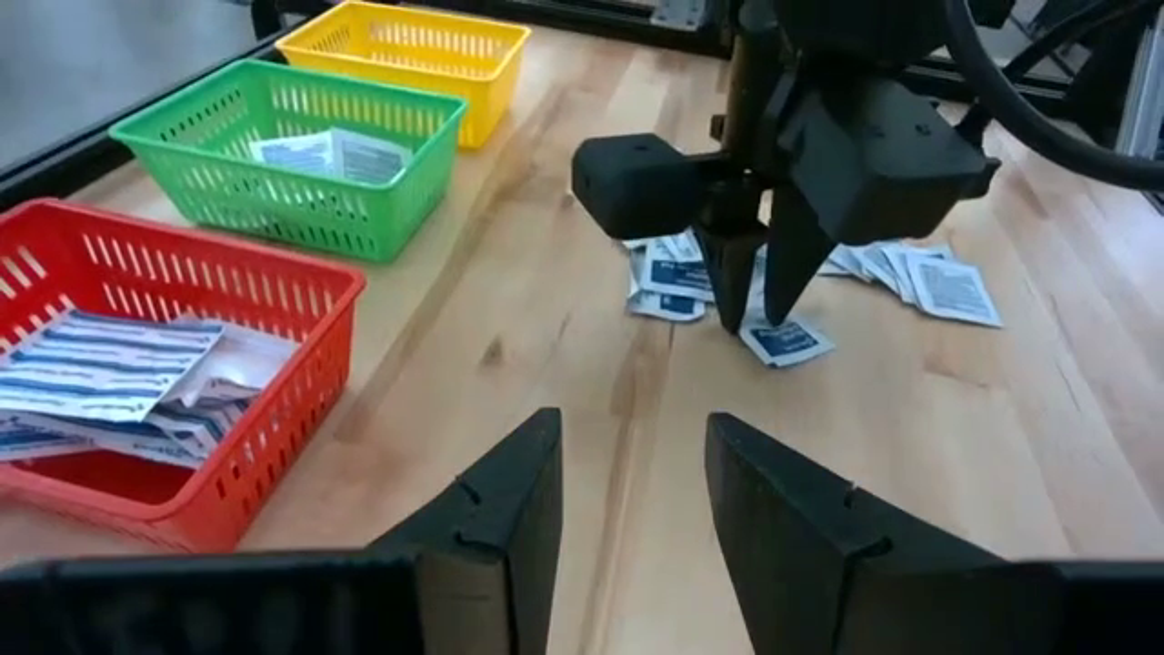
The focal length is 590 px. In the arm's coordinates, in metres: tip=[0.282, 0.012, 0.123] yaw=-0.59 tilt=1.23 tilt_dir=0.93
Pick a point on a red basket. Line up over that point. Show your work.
Red basket: at (91, 261)
Spot straight below the gripper: below the image
Error right in the image ≈ -0.219 m
Error up in the image ≈ 0.144 m
Image right, in the arm's axes = (cos(yaw), sin(yaw)) = (cos(-0.59), sin(-0.59)) = (0.831, -0.556)
Image up, in the arm's axes = (-sin(yaw), cos(yaw)) = (0.556, 0.831)
Move = error right · image right + error up · image up = -0.219 · (0.831, -0.556) + 0.144 · (0.556, 0.831) = (-0.102, 0.241) m
Goal = tip + move = (0.282, 0.012) + (-0.102, 0.241) = (0.180, 0.253) m
Distance to move = √((-0.102)² + 0.241²) = 0.262 m
Lined up before moving (within 0.02 m)? 0.262 ≥ 0.02, so no
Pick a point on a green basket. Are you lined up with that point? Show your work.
Green basket: at (260, 100)
Spot straight below the gripper: below the image
Error right in the image ≈ -0.213 m
Error up in the image ≈ 0.310 m
Image right, in the arm's axes = (cos(yaw), sin(yaw)) = (cos(-0.59), sin(-0.59)) = (0.831, -0.556)
Image up, in the arm's axes = (-sin(yaw), cos(yaw)) = (0.556, 0.831)
Move = error right · image right + error up · image up = -0.213 · (0.831, -0.556) + 0.310 · (0.556, 0.831) = (-0.005, 0.376) m
Goal = tip + move = (0.282, 0.012) + (-0.005, 0.376) = (0.277, 0.388) m
Distance to move = √((-0.005)² + 0.376²) = 0.376 m
Lined up (within 0.02 m)? 0.376 ≥ 0.02, so no
